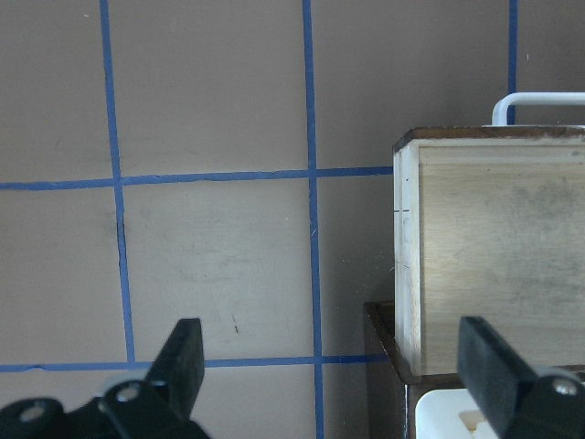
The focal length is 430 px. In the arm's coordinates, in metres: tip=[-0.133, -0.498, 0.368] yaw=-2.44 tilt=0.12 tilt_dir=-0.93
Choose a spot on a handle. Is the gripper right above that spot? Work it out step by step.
Handle: pixel (528, 98)
Spot straight below the gripper: (314, 223)
Offset right in the image ≈ 0.184 m
Offset up in the image ≈ 0.121 m
Image right, in the arm's axes = (cos(yaw), sin(yaw)) = (cos(-2.44), sin(-2.44)) = (-0.764, -0.645)
Image up, in the arm's axes = (-sin(yaw), cos(yaw)) = (0.645, -0.764)
Move = offset right × image right + offset up × image up = 0.184 × (-0.764, -0.645) + 0.121 × (0.645, -0.764) = (-0.063, -0.211) m
Goal = tip + move = (-0.133, -0.498) + (-0.063, -0.211) = (-0.196, -0.709) m
Length of the move = √((-0.063)² + (-0.211)²) = 0.220 m
Lined up (within 0.02 m)? 0.220 ≥ 0.02, so no
